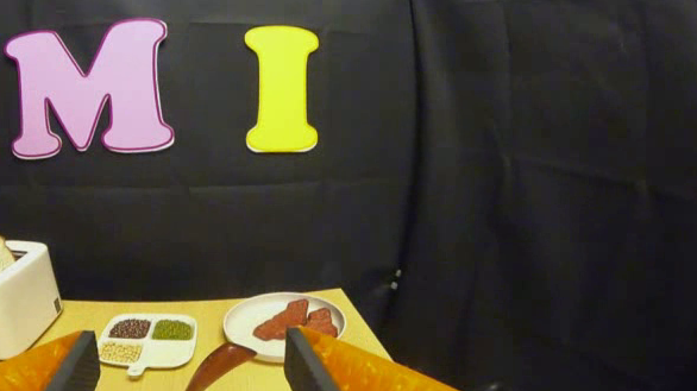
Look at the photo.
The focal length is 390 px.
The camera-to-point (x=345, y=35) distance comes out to 0.822 meters.
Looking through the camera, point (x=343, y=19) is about 0.811 meters away.
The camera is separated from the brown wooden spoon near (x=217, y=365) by 0.301 meters.
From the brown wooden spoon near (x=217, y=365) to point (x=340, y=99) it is 0.697 meters.
